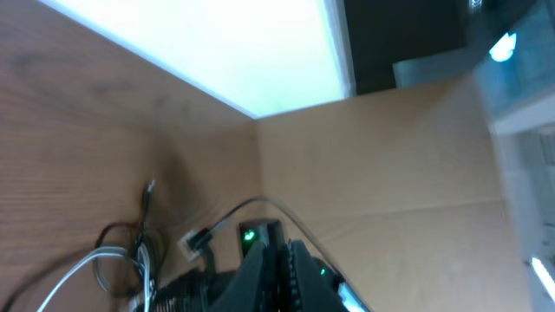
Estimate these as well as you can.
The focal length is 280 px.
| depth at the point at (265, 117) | 1.11 m |
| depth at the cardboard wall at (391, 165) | 0.96 m |
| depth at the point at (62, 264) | 0.36 m |
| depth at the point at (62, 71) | 0.41 m |
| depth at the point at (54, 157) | 0.37 m |
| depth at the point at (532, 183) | 2.79 m |
